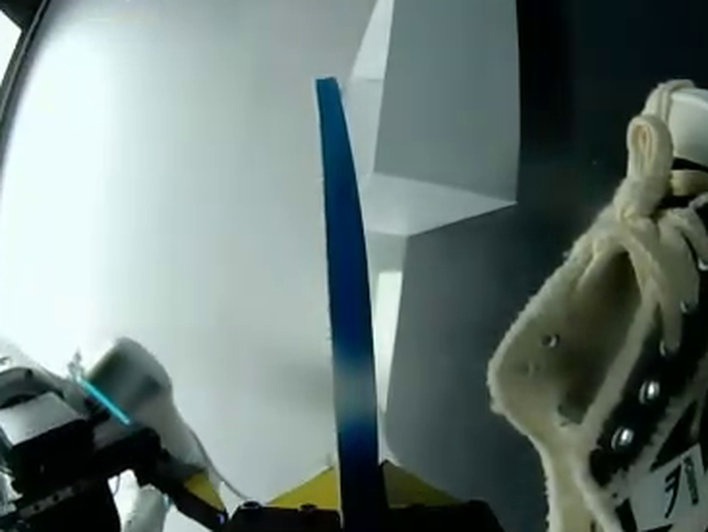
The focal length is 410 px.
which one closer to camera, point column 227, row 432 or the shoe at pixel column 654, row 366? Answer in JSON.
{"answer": "shoe at pixel column 654, row 366"}
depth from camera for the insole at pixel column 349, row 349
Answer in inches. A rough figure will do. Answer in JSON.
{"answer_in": 4}
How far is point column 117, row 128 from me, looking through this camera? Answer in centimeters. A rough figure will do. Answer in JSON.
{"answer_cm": 145}
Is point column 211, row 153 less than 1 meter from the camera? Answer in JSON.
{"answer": false}
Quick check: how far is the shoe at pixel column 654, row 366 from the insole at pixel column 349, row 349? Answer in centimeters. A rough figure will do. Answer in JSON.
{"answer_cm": 10}
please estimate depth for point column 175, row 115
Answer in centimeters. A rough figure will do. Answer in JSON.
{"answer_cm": 148}
